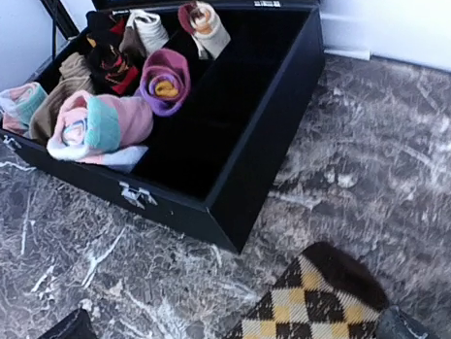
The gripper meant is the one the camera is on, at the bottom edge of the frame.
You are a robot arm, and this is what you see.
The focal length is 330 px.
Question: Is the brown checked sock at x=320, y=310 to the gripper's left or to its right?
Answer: Hmm, right.

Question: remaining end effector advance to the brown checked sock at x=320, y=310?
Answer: Approximately 8.7 cm.

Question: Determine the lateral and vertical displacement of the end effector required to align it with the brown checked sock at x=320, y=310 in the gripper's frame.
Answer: It's 5.9 cm to the right and 9.7 cm down.

